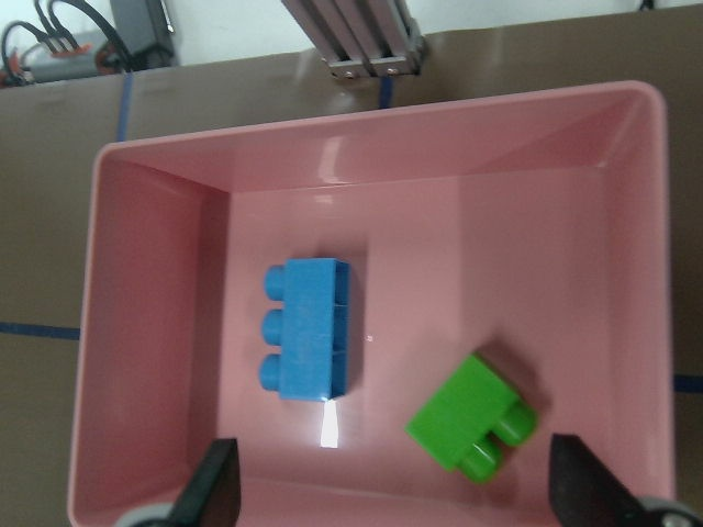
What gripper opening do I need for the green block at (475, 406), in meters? 0.063 m, roughly.
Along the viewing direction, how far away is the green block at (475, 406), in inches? Around 12.1 in.
